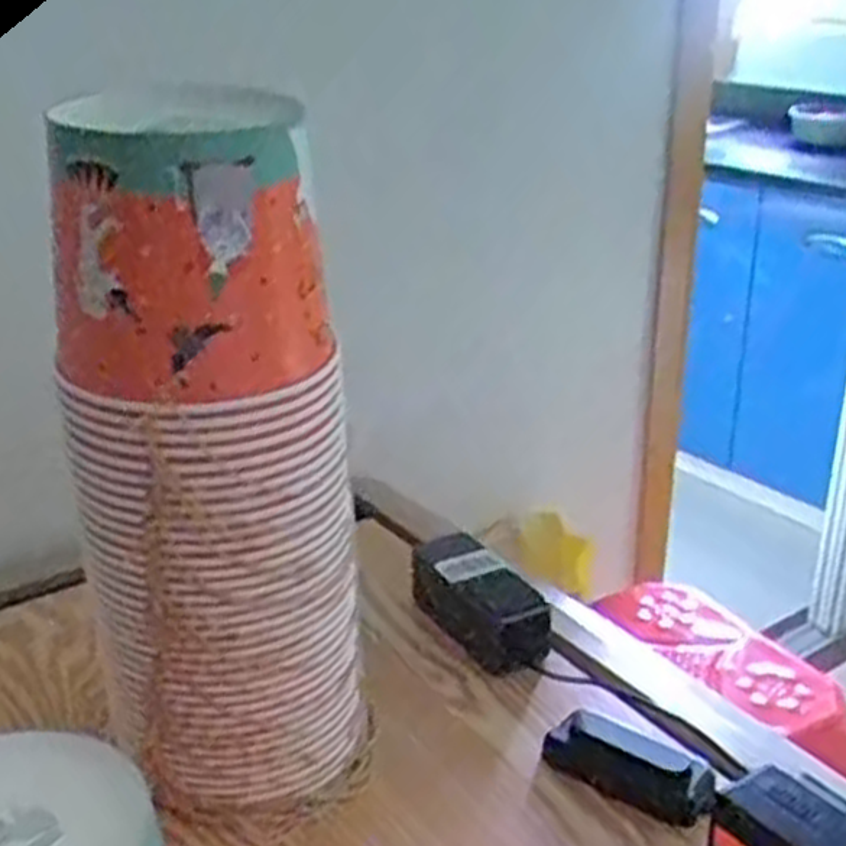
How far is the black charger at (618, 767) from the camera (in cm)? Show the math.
Edges: (548, 731), (713, 804)
Actual size ≈ 11.6 cm
Size in pixels = √((713 − 548)² + (804 − 731)²) = 180 px
Focal length ≈ 1120 px
Depth = focal length × actual size ÷ size in pixels = 1120 × 11.6 ÷ 180 = 72.2 cm
